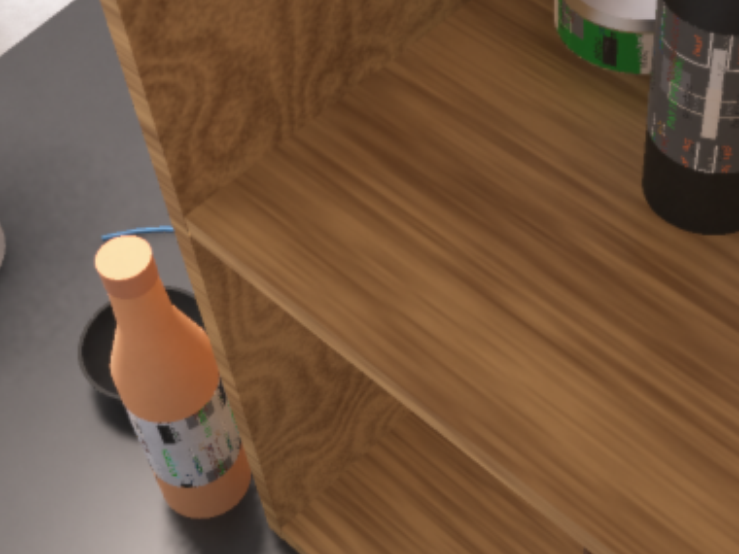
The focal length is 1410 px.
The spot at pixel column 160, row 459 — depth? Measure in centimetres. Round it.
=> Close to 86 centimetres.
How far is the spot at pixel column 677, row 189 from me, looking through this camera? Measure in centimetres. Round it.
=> 60 centimetres from the camera.
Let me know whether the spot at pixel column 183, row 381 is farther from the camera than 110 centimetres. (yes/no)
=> No.
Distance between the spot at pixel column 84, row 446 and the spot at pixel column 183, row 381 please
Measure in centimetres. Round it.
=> Looks like 18 centimetres.
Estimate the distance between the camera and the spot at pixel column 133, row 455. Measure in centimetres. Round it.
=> 95 centimetres, roughly.
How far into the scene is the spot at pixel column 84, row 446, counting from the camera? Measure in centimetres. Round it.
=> The camera is 95 centimetres from the spot at pixel column 84, row 446.
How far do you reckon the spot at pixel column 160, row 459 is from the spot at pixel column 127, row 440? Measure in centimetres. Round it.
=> About 10 centimetres.
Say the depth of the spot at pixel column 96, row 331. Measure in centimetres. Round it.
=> Maybe 98 centimetres.
